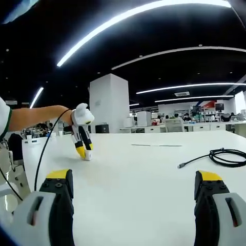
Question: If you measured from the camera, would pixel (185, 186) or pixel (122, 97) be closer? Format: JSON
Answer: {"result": "pixel (185, 186)"}

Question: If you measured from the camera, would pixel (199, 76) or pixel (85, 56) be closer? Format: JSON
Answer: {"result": "pixel (85, 56)"}

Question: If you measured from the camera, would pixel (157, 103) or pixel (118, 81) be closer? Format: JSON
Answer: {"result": "pixel (118, 81)"}

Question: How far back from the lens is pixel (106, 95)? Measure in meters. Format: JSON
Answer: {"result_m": 3.48}

